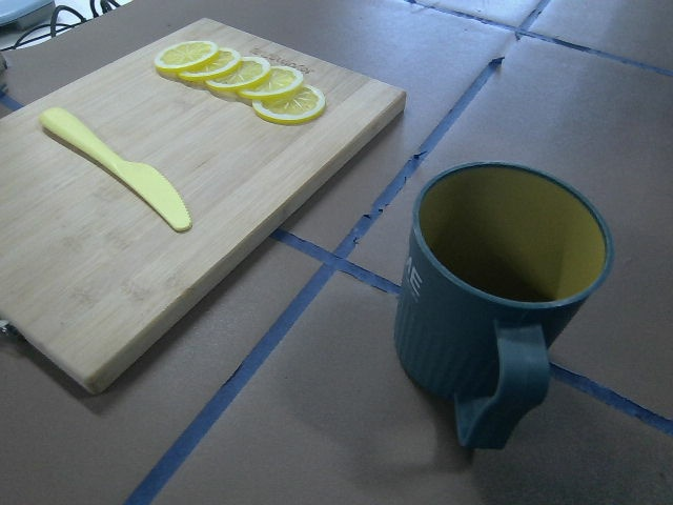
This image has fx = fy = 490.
the spot at pixel column 272, row 370 distance to camera = 25.1cm
the spot at pixel column 244, row 208 distance to camera = 31.1cm
the spot at pixel column 138, row 390 distance to camera = 24.1cm
the spot at pixel column 42, row 257 distance to camera = 27.7cm
the spot at pixel column 15, row 469 distance to camera = 21.6cm
the spot at pixel column 137, row 138 distance to camera = 35.2cm
the spot at pixel column 544, row 237 depth (from camera) = 23.9cm
